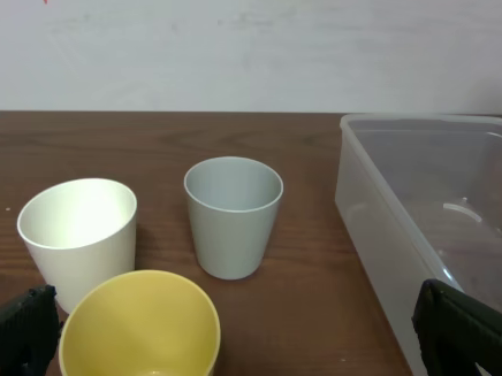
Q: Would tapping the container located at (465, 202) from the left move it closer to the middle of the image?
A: No
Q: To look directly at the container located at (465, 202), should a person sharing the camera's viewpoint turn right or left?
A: Right
